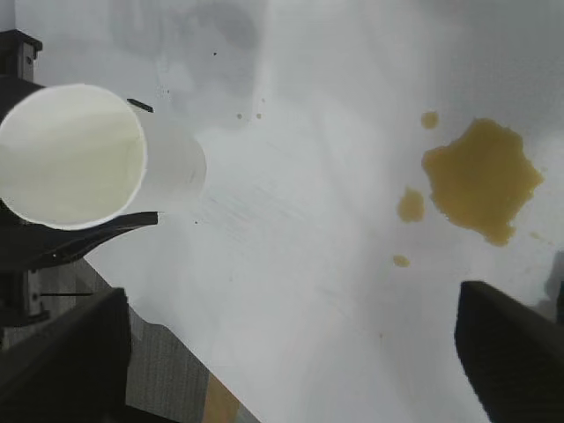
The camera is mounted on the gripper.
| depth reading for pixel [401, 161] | 26.7 cm |
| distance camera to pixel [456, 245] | 25.4 cm |
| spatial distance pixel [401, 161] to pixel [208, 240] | 20.0 cm |
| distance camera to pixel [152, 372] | 182.6 cm |
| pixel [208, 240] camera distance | 40.0 cm |
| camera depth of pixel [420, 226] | 26.6 cm |
